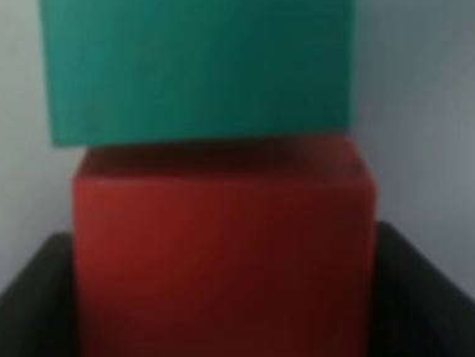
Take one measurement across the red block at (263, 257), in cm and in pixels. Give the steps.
Actual size ≈ 4.1 cm
Edges: (75, 257), (372, 257)
Apparent size = 372 - 75 = 297 px
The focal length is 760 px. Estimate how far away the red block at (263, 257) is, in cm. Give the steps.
Distance = focal length · actual size / apparent size = 760 · 4.1 / 297 = 10.5 cm
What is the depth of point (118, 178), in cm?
10.1
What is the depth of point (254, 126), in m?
0.10
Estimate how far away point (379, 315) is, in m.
0.11
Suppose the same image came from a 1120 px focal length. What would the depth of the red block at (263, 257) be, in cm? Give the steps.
Distance = focal length · actual size / apparent size = 1120 · 4.1 / 297 = 15.5 cm
